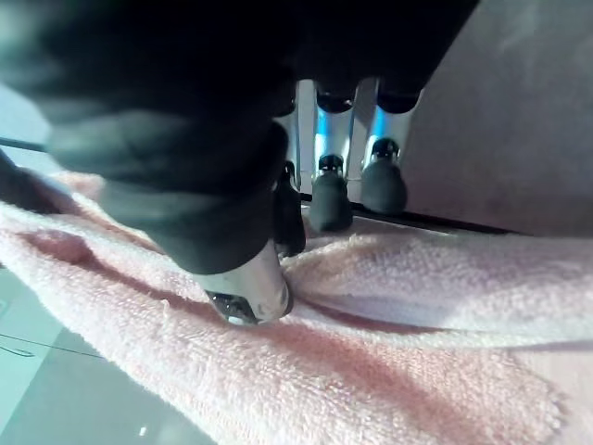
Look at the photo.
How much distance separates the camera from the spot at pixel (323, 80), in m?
Looks like 0.065m.

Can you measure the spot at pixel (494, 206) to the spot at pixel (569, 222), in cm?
It's about 4.0cm.

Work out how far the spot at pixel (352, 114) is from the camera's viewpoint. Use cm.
Approximately 11.6cm.

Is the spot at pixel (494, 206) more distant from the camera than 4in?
Yes

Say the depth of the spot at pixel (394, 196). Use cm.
Roughly 12.0cm from the viewpoint.

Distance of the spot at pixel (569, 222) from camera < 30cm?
Yes

